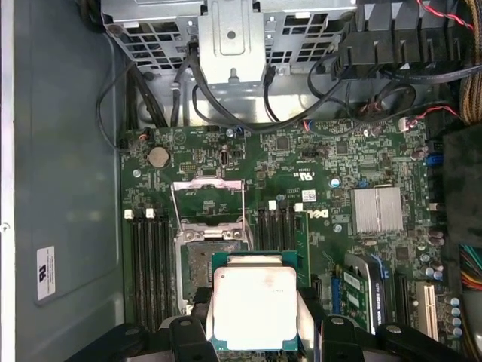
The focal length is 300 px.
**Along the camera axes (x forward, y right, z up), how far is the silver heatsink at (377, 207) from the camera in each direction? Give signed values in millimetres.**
(281, 131, -21)

